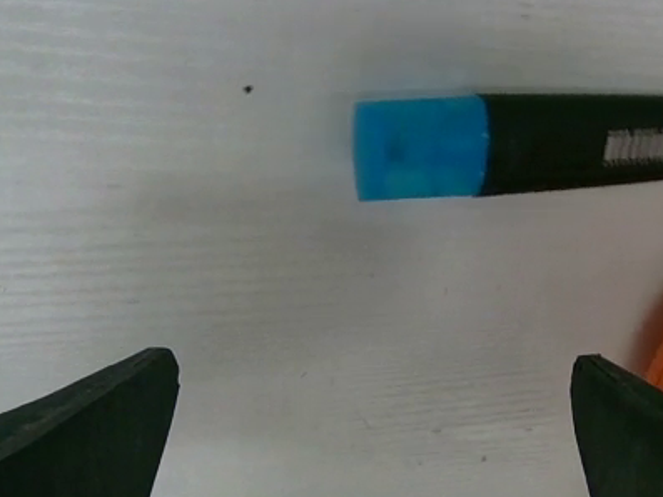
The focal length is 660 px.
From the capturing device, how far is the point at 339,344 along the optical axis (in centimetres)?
20.5

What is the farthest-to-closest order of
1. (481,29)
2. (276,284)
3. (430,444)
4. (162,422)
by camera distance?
(430,444), (276,284), (481,29), (162,422)

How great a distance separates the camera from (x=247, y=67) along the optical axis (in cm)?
16.6

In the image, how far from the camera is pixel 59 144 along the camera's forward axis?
0.169 meters

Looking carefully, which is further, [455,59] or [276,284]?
[276,284]

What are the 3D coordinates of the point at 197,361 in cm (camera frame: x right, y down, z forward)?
(-4.0, 3.4, 20.1)

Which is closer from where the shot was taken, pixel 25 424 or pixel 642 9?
pixel 25 424

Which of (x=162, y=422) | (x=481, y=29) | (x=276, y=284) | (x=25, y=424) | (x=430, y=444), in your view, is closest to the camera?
(x=25, y=424)

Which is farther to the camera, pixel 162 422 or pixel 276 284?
pixel 276 284

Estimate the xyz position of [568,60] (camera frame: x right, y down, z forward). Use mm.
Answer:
(64, -51, 174)

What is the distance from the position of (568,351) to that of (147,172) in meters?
0.146

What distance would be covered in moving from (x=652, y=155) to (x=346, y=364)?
110 millimetres

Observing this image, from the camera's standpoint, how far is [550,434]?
0.765ft

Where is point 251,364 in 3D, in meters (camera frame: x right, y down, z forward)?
(-0.025, 0.036, 0.204)

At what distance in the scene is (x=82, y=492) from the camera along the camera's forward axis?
0.109 meters

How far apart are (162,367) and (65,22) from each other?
0.270 ft

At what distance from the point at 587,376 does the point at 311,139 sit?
0.303 ft

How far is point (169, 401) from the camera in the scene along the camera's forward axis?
0.149 meters

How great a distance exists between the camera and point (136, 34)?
16.0 cm

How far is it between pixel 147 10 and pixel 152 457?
101 mm

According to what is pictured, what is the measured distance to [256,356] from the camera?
20.3cm

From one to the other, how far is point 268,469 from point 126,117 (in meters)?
0.125

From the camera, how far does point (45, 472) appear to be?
9.8 centimetres
